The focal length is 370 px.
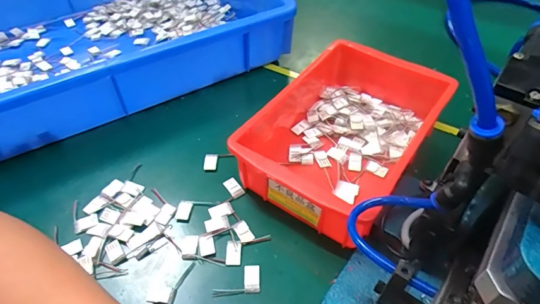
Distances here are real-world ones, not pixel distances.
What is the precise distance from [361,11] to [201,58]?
0.307 m

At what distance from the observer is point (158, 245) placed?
31.4 cm

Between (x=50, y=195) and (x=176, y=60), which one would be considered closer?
(x=50, y=195)

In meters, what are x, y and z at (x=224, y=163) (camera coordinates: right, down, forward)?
(-0.045, 0.011, 0.370)

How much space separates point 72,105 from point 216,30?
15.8 cm

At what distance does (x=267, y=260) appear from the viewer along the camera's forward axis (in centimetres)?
30.3

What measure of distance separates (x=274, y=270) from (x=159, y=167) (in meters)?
0.155

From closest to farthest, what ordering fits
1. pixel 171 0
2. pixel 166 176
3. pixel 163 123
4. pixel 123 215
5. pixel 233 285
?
pixel 233 285 → pixel 123 215 → pixel 166 176 → pixel 163 123 → pixel 171 0

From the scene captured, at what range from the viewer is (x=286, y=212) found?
33.0 centimetres

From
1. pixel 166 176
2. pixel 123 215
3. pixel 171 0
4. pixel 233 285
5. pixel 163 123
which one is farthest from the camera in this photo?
pixel 171 0

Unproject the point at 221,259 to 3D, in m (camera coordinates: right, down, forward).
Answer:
(-0.040, 0.087, 0.304)

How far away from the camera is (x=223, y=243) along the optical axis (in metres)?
0.313

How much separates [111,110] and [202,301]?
0.223 m

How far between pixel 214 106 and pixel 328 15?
0.260m

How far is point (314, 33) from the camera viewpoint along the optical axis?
54.8 cm

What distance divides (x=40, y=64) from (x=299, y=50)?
0.331 metres

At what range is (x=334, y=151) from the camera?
0.372 metres

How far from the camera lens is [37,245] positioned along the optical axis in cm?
25.0

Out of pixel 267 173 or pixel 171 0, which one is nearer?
pixel 267 173

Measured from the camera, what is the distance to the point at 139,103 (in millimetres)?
407

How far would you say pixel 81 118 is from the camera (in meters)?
0.377

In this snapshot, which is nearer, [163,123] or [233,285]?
[233,285]

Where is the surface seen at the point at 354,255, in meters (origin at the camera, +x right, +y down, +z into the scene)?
(0.066, 0.080, 0.290)
